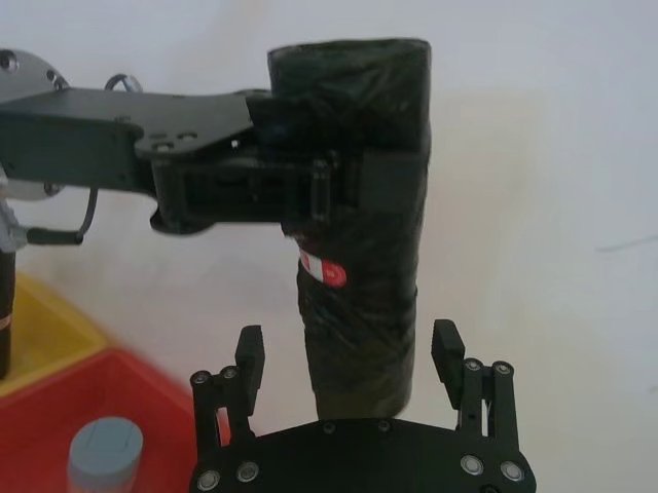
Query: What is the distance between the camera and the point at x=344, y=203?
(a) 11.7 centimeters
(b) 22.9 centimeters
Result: a
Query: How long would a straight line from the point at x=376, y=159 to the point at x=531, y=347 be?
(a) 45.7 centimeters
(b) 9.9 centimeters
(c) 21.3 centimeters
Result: c
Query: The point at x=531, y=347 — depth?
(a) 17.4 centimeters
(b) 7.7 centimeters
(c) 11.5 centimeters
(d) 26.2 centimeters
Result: d
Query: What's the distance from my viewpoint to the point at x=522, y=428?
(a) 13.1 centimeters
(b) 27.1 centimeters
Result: b
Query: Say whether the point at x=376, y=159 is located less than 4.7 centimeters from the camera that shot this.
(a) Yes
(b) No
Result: b
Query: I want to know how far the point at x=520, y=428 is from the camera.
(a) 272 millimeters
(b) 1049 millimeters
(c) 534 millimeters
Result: a
